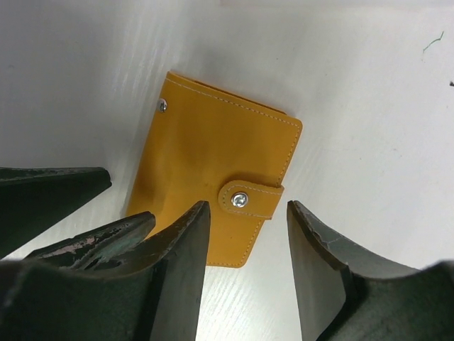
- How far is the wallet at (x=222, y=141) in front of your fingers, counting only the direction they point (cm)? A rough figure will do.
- Around 3 centimetres forward.
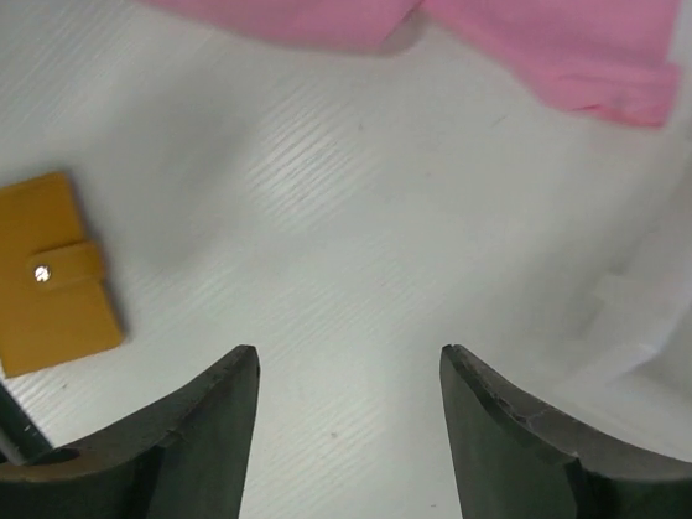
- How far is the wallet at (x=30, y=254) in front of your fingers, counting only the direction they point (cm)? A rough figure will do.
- Around 12 centimetres forward.
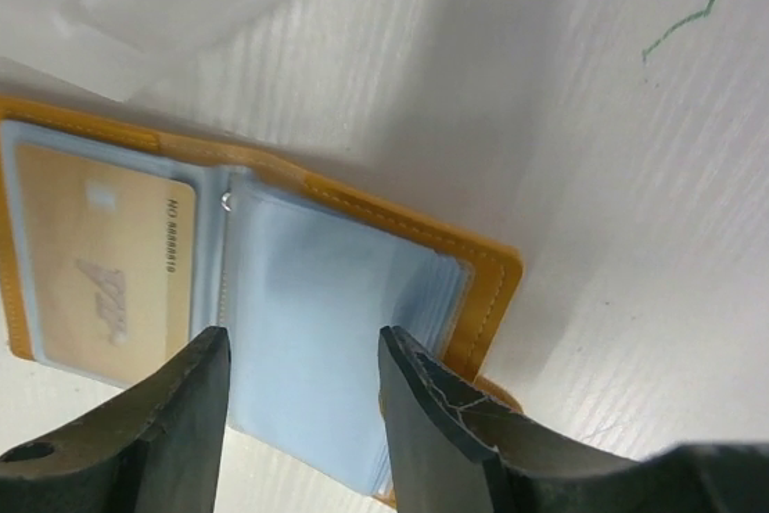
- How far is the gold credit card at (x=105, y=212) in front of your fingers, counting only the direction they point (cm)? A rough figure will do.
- Around 4 centimetres forward.
